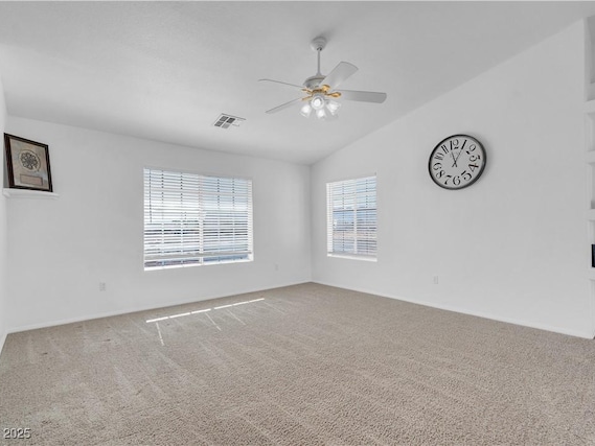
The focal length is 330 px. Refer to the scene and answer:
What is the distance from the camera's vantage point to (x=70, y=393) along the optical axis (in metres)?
2.44

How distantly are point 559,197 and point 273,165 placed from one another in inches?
172

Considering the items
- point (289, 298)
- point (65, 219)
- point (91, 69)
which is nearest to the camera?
point (91, 69)

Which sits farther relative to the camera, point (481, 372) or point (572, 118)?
point (572, 118)

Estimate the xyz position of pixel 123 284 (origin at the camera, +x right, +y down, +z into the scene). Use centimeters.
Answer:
(-239, 85, 459)

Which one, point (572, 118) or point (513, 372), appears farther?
point (572, 118)

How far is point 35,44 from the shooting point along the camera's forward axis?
2.72 metres

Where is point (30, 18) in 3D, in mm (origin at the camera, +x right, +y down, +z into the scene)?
(-1952, -1503, 2454)

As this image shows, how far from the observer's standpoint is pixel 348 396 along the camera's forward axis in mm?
2288

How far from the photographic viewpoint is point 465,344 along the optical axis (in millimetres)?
3218

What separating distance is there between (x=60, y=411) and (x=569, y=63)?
5472 mm

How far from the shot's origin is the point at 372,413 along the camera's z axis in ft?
6.85

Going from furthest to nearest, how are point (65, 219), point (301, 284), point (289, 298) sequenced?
1. point (301, 284)
2. point (289, 298)
3. point (65, 219)

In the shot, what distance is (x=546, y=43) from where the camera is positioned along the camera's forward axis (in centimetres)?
353

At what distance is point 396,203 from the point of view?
5.09m

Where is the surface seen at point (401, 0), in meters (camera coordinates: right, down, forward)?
(0.86, -1.84, 2.68)

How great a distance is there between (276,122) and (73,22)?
2.54 meters

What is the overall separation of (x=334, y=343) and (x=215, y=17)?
10.2ft

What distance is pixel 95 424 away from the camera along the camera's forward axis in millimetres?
2056

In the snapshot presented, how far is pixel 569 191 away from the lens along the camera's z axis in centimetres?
341

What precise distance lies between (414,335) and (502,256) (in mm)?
1557

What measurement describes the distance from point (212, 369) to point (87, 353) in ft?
4.40

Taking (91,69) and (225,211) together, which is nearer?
(91,69)
